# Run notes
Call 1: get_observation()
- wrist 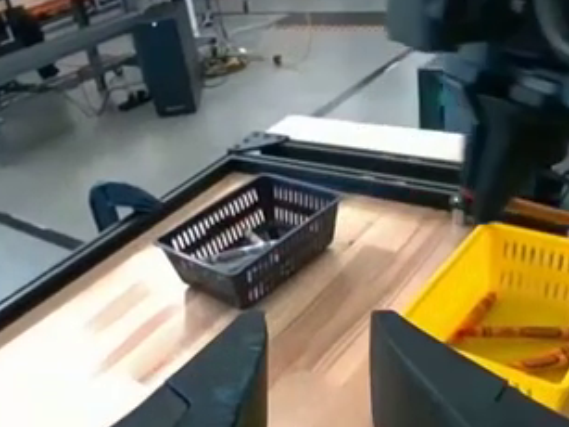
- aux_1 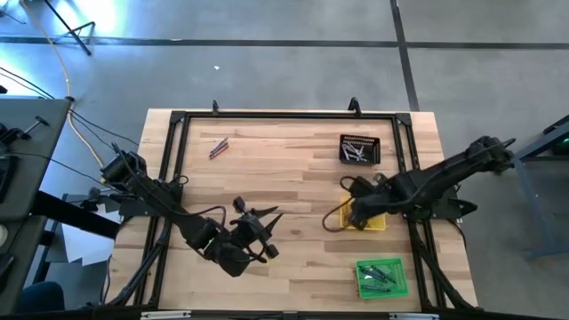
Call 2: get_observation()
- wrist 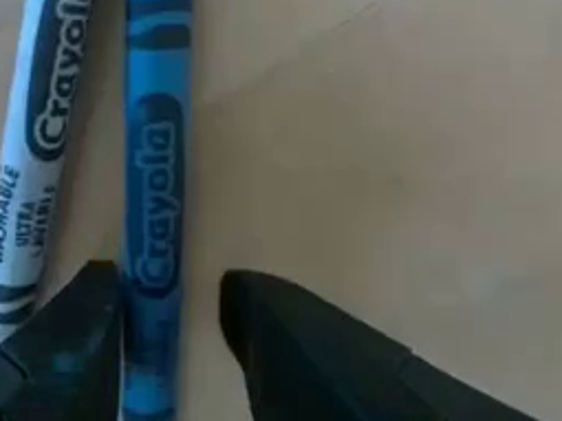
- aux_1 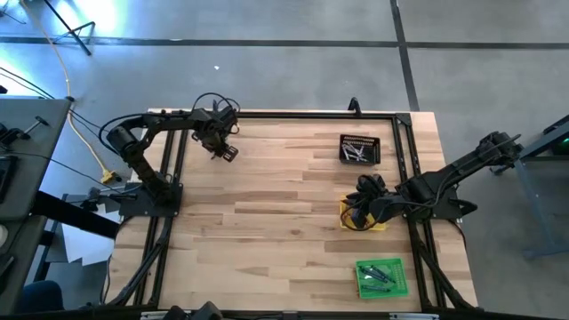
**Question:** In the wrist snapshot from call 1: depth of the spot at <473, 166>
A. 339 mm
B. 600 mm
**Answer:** A.

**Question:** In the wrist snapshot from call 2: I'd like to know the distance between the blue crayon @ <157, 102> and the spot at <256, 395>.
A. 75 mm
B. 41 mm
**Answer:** B.

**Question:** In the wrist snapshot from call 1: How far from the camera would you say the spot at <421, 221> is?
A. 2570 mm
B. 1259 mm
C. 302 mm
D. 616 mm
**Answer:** D.

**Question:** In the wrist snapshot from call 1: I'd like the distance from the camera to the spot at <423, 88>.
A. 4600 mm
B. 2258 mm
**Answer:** B.

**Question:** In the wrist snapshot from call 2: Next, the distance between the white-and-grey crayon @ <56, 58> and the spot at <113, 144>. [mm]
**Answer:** 16 mm

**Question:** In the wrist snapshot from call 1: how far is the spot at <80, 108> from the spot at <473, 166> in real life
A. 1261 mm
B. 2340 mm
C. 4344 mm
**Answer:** C.

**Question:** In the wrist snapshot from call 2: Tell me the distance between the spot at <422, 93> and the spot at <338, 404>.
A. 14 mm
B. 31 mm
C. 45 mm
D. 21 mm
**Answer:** C.

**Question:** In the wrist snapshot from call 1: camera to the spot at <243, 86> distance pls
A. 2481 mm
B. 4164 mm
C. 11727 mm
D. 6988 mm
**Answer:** B.

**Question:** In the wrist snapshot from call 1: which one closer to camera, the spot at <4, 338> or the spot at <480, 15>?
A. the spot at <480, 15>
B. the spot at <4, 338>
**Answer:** A.

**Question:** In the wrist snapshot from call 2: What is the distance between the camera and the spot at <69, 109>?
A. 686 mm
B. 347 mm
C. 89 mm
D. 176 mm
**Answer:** C.

